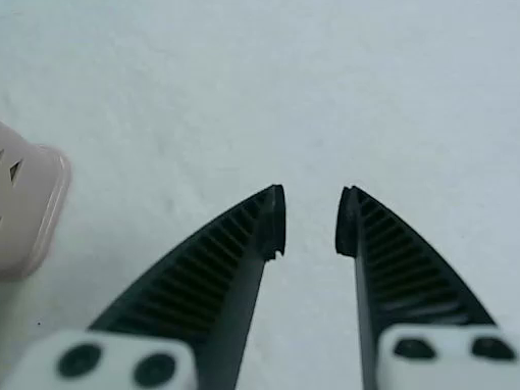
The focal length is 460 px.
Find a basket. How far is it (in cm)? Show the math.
Position in the image: (14, 206)
Opposite edges: (24, 139), (24, 277)
Size in the image = 277 - 139 = 138 px
Physical size ~ 7.0 cm
Distance = focal length * physical size / size in the image = 460 * 7.0 / 138 = 23.3 cm
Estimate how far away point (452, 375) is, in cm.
7.3
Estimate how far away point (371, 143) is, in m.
0.282
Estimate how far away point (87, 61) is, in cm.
28.3
